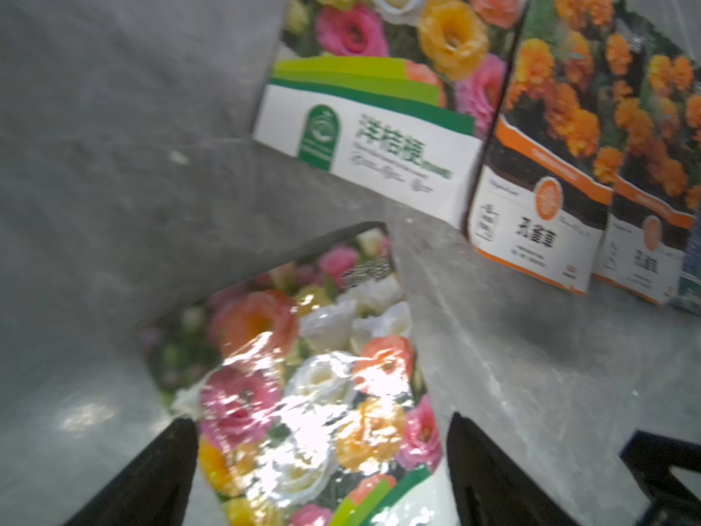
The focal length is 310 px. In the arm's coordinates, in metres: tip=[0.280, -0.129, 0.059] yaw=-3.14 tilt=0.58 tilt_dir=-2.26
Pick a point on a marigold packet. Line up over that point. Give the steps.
Marigold packet: at (285, 361)
Going straight down, the gripper lands at: (288, 374)
Gap right in the image: about -0.001 m
Gap up in the image: about 0.006 m
Image right, in the arm's axes = (cos(yaw), sin(yaw)) = (cos(-3.14), sin(-3.14)) = (-1.000, -0.002)
Image up, in the arm's axes = (-sin(yaw), cos(yaw)) = (0.002, -1.000)
Move = gap right * image right + gap up * image up = -0.001 * (-1.000, -0.002) + 0.006 * (0.002, -1.000) = (0.001, -0.006) m
Goal = tip + move = (0.280, -0.129) + (0.001, -0.006) = (0.281, -0.135) m
Distance to move = sqrt(0.001^2 + (-0.006)^2) = 0.006 m
Lined up before the move (within 0.02 m)? 0.006 < 0.02, so yes
